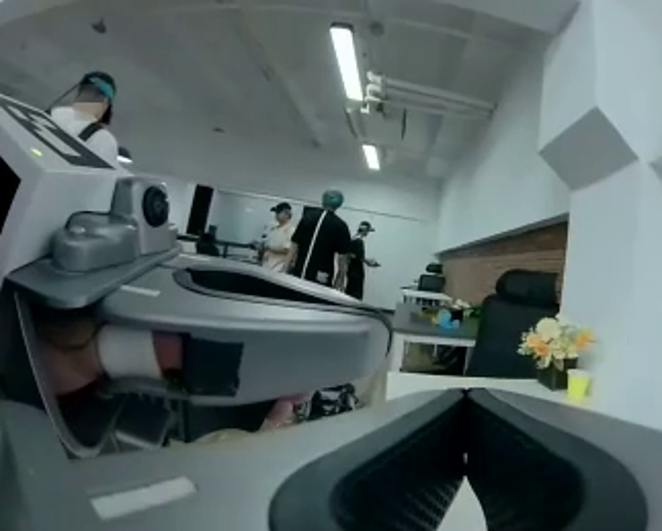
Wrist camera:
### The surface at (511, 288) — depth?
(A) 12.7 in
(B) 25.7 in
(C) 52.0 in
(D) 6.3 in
(C) 52.0 in

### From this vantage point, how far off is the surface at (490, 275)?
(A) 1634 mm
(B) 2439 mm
(B) 2439 mm

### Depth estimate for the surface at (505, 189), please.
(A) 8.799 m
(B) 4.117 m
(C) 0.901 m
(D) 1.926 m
(D) 1.926 m

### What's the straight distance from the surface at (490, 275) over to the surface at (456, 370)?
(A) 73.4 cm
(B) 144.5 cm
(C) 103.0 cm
(C) 103.0 cm

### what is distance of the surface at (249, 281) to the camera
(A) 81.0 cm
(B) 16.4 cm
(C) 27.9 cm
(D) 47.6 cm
(B) 16.4 cm

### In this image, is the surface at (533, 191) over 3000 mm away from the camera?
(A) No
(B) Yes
(A) No

